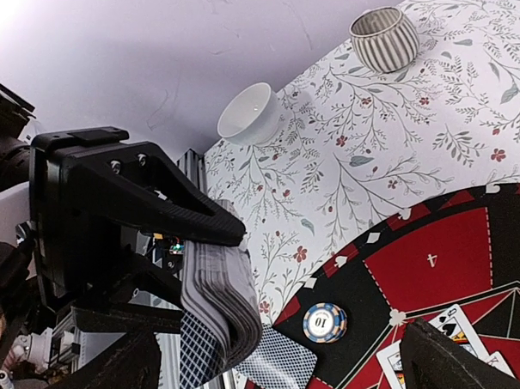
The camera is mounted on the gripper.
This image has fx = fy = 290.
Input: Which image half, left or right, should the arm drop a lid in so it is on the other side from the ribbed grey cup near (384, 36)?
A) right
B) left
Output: B)
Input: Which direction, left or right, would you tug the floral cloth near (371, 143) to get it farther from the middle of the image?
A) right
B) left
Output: A)
